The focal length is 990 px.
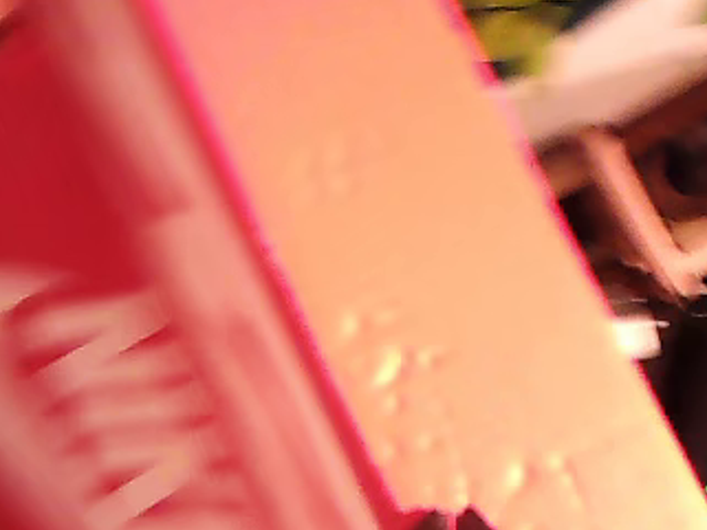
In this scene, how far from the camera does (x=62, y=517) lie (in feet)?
1.098

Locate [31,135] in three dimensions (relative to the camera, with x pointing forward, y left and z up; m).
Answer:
(0.332, 0.102, 0.041)

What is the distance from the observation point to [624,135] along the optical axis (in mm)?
2562

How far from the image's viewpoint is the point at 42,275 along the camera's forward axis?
0.333 m

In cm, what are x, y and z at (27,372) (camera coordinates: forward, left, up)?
(34.1, 10.8, -3.6)

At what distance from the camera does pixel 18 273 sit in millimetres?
341

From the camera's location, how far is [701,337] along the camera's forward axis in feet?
1.611

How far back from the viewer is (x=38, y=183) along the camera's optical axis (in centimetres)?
33.2

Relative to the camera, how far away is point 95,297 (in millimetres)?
318

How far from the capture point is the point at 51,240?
0.329 metres

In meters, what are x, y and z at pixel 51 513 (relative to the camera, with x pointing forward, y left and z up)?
(0.338, 0.101, -0.084)

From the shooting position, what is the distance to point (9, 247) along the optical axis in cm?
34.2
